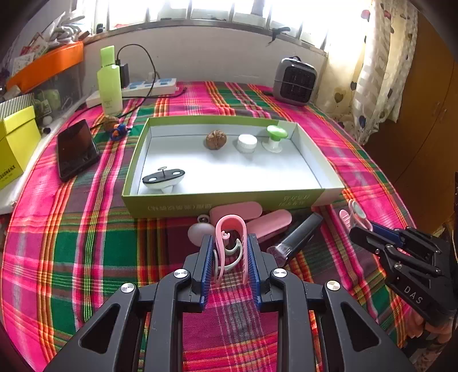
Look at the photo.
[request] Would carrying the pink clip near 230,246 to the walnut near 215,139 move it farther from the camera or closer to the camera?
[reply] farther
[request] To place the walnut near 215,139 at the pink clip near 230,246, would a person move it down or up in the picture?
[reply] down
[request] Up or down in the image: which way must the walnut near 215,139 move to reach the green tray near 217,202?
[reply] down
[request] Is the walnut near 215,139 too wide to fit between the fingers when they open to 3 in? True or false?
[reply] false
